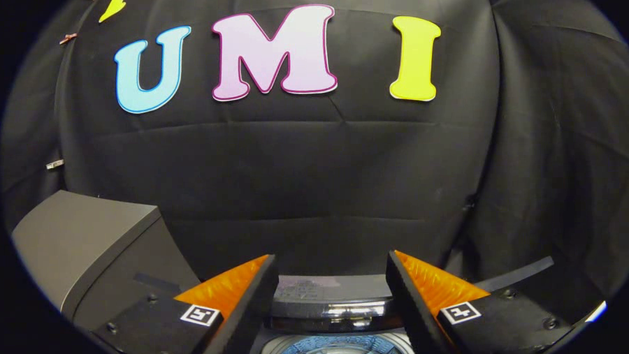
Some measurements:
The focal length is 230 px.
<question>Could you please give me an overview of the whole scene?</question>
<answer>A wide-angle view shows a two-fingered gripper with orange parts pointing towards a black cloth backdrop. Colourful letters in blue, pale purple and yellow hang near the top, and a grey, box-like object sits on the left.</answer>
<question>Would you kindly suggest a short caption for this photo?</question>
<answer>Gripper facing a dark fabric backdrop</answer>
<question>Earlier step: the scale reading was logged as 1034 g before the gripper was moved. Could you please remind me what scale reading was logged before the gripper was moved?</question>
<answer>1034 g</answer>
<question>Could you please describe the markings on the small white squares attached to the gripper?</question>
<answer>Each white square carries a black, blocky pattern that looks like a printed fiducial tag.</answer>
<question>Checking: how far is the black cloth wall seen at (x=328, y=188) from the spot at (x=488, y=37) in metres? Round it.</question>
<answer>1.12</answer>
